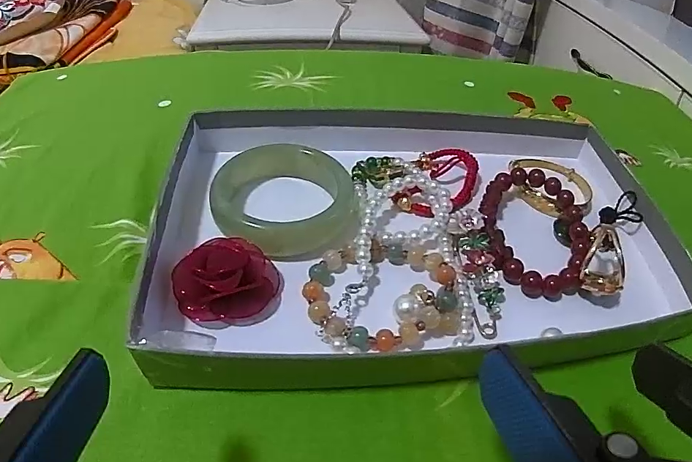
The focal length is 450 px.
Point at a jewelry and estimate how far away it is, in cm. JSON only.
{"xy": [281, 238], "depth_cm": 21.7}
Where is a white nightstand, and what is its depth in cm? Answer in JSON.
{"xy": [302, 23], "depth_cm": 92.1}
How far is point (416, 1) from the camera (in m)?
1.199
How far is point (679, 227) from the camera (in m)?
0.249
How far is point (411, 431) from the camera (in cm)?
16.3
